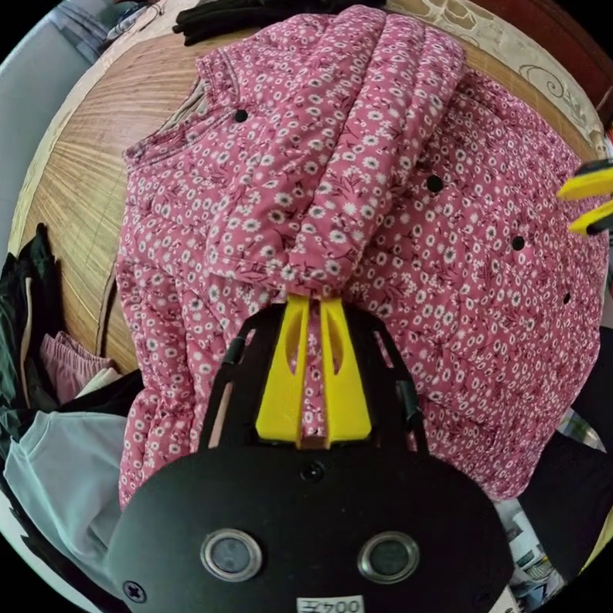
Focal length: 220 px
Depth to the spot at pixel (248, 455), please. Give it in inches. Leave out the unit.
1.9
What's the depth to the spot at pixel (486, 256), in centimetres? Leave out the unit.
16.4
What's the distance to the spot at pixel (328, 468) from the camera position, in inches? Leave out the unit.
1.8
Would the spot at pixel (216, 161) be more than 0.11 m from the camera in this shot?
Yes.
